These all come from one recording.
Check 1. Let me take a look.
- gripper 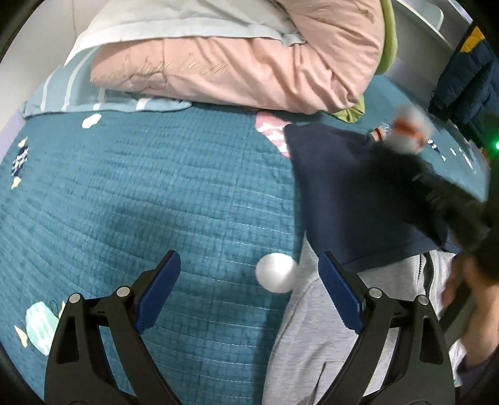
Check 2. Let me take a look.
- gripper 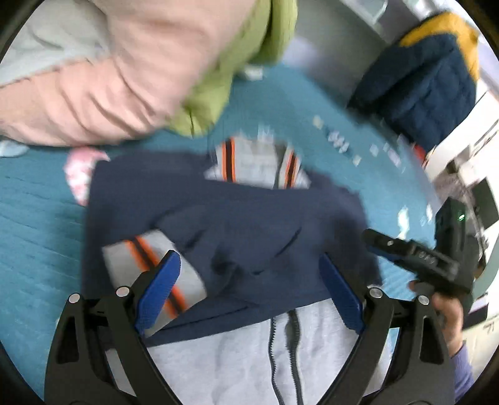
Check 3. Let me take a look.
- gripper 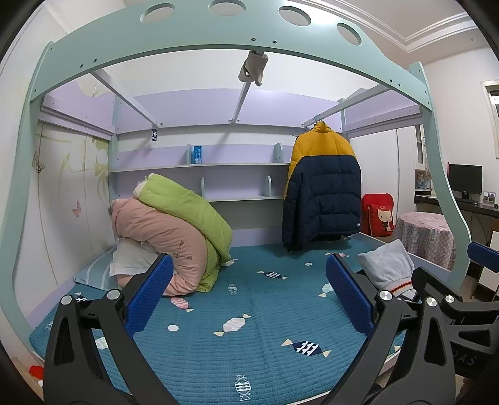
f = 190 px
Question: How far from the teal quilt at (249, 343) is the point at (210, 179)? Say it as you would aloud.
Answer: one hundred seven centimetres

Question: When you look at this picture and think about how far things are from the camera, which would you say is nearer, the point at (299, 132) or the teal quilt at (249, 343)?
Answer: the teal quilt at (249, 343)

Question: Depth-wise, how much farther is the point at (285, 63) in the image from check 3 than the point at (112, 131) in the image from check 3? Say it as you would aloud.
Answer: twenty-three centimetres

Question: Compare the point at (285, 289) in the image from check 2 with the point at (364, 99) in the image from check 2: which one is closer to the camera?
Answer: the point at (285, 289) in the image from check 2

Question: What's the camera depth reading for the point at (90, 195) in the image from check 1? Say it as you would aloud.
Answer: eighteen centimetres

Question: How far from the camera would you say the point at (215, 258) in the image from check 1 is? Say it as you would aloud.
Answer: eighteen centimetres

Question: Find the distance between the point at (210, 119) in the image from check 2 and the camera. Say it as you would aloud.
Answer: twenty-seven centimetres

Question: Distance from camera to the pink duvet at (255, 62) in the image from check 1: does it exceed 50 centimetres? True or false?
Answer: false

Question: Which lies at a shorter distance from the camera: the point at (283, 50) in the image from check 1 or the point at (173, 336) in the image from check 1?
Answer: the point at (173, 336) in the image from check 1

